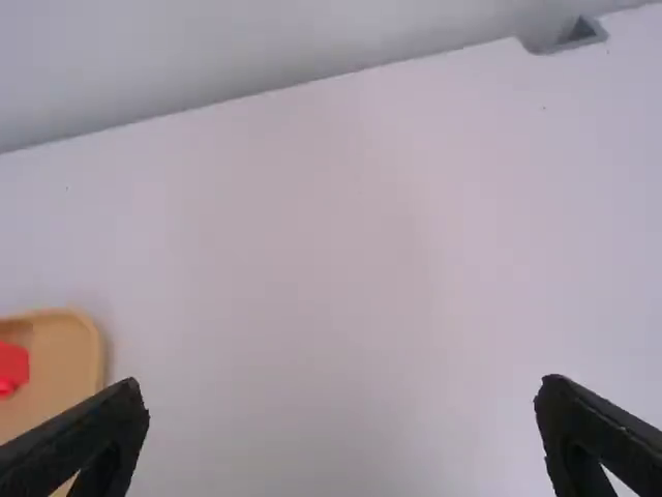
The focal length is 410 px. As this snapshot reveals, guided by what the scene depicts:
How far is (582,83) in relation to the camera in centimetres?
30.0

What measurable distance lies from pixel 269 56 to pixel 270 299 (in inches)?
8.22

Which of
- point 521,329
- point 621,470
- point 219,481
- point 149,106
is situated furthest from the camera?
point 149,106

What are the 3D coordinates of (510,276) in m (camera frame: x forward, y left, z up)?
(0.225, -0.095, -0.014)

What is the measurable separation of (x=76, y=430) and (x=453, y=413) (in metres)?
0.164

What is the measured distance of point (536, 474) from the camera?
17.7cm

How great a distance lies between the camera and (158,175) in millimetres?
288

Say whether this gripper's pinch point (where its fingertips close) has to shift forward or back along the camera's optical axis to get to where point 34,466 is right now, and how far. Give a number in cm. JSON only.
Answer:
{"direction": "back", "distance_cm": 3.3}

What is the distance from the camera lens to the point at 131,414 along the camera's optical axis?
0.089m

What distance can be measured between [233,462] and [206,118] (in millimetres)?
246

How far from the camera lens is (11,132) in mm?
328

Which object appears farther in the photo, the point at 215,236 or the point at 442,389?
the point at 215,236

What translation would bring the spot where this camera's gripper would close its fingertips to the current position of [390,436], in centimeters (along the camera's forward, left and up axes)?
(9.5, -2.3, -5.2)

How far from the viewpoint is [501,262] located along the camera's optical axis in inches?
9.08

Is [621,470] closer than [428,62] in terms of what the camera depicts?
Yes

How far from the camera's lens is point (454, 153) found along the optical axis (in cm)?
27.5

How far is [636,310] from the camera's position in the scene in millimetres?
210

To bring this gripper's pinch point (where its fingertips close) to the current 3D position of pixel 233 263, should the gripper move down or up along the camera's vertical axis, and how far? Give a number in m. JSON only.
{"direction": "up", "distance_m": 0.028}

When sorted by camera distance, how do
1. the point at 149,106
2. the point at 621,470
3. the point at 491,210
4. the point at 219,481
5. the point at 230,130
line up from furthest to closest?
the point at 149,106
the point at 230,130
the point at 491,210
the point at 219,481
the point at 621,470

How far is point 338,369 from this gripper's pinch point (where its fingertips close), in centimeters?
11.5

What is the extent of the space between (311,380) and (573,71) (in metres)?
0.299

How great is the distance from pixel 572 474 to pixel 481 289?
0.484ft

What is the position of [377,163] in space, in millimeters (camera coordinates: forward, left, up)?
(276, -25, 61)

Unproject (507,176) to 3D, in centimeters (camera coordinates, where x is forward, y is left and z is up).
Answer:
(26.2, -10.9, 4.9)

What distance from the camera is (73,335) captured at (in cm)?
22.5
